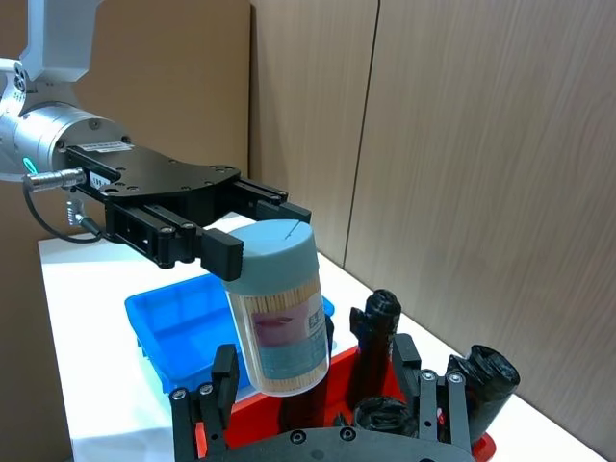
(1) Which sits in front relative to the camera, the spot at pixel (298, 378) or the spot at pixel (582, 47)?
Solution: spot at pixel (298, 378)
(2) Is the spot at pixel (302, 83) or the spot at pixel (381, 198) the nearer one?
Solution: spot at pixel (381, 198)
(3) How far would I have to move to get from the spot at pixel (302, 83) to the spot at pixel (232, 151) in a straight line in cm?
Solution: 29.7
(4) Can you measure the spot at pixel (381, 198) to the spot at pixel (20, 154) in cm?
Solution: 51.8
(5) dist the spot at pixel (582, 47) to the spot at pixel (52, 213) in cm?
Solution: 90.4
(6) I'm trying to tell which is farther from the camera, the spot at pixel (52, 213) or the spot at pixel (232, 151).
Solution: spot at pixel (232, 151)
